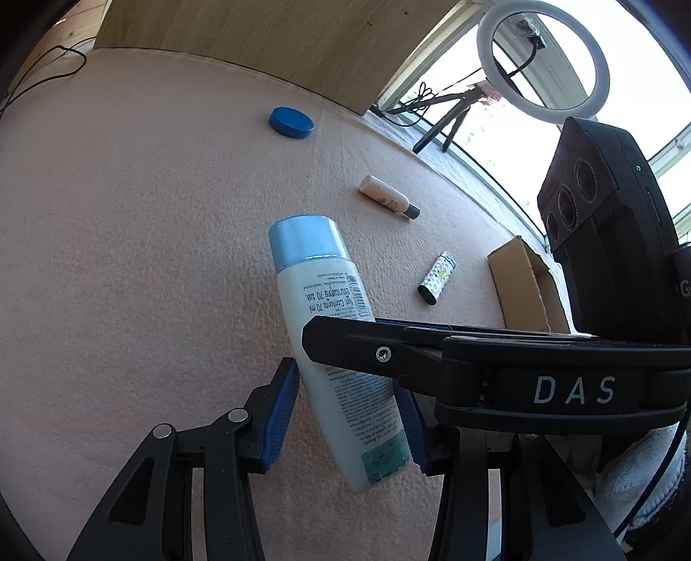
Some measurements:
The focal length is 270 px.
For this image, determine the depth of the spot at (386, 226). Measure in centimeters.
Somewhere near 25.5 cm.
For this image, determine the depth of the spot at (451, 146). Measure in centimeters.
Somewhere near 56.6 cm.
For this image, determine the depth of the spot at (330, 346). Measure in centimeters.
Somewhere near 9.7 cm.
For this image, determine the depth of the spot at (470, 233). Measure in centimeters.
Somewhere near 38.0 cm.
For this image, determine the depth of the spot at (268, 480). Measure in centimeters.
Somewhere near 10.8 cm.
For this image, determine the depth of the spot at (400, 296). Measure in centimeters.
Somewhere near 22.2 cm.
